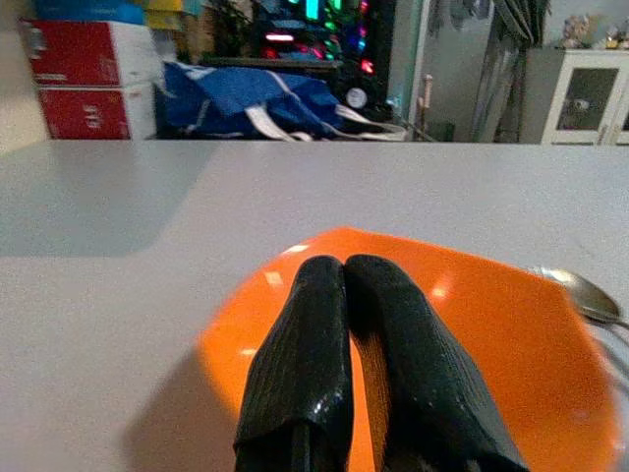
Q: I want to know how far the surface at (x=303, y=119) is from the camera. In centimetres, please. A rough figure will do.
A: 83
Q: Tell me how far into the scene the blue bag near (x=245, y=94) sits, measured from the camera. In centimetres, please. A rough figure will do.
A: 78
